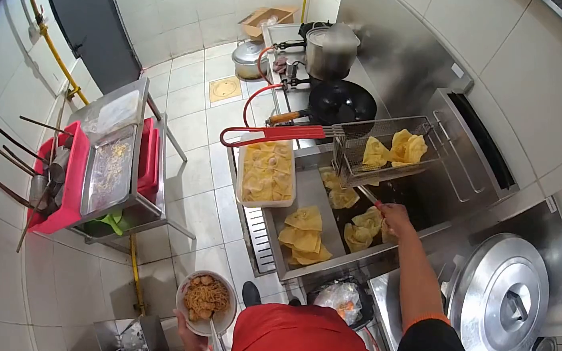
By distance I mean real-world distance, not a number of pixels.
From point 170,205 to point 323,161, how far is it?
1338 mm

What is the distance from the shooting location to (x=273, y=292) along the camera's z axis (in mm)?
1433

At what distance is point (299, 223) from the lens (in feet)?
2.399

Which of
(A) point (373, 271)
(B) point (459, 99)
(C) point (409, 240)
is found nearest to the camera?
(C) point (409, 240)

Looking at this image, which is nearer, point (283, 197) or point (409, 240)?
point (409, 240)

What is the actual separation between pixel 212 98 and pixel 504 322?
254.2cm

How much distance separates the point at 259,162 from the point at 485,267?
2.436 feet

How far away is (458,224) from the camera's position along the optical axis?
2.223 feet

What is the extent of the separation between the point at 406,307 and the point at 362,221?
42.2 centimetres

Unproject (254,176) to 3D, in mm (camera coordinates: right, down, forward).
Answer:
(-78, 2, 727)

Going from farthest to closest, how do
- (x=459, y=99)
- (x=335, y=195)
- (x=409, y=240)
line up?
(x=335, y=195) → (x=459, y=99) → (x=409, y=240)

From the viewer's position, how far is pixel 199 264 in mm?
1508

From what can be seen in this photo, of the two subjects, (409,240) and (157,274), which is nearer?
(409,240)

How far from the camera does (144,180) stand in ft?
3.361

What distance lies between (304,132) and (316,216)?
34.6 centimetres

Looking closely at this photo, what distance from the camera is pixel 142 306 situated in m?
1.316

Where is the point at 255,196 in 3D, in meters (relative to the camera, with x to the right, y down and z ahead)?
(-0.072, 0.058, 0.691)

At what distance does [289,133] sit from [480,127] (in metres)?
0.588

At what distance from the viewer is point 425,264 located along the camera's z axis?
1.509ft

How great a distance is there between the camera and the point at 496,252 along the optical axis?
1.583 feet

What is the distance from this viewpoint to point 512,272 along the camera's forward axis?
17.24 inches

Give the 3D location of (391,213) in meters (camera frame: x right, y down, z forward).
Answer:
(0.307, 0.103, 0.627)
